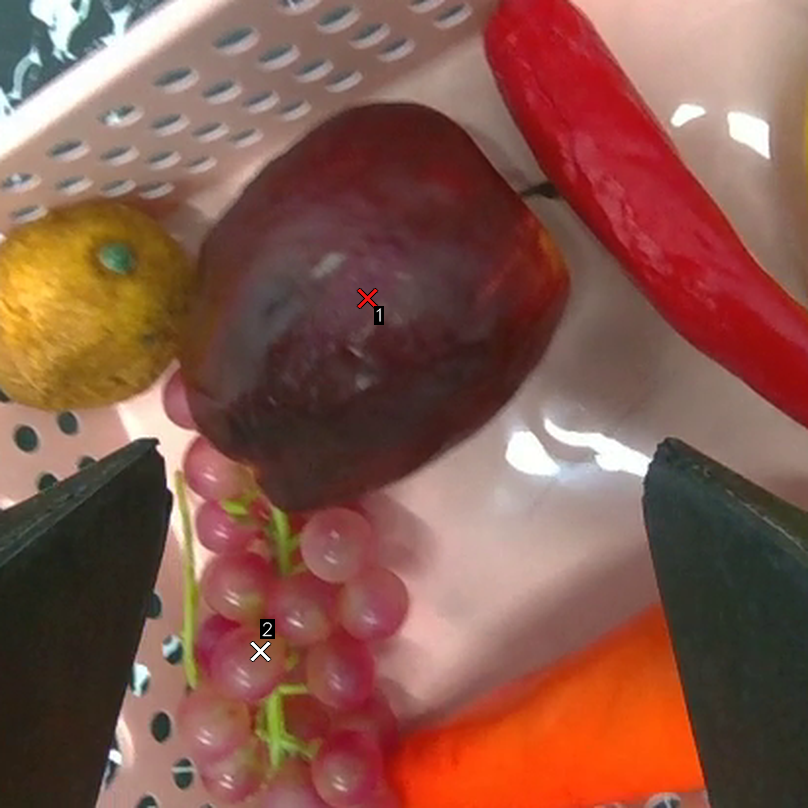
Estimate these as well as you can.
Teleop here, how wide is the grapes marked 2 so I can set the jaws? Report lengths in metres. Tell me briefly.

I'd estimate 0.018 m.

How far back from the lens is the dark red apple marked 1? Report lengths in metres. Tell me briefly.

The camera is 0.155 m from the dark red apple marked 1.

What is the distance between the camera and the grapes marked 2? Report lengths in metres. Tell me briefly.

Depth: 0.210 m.

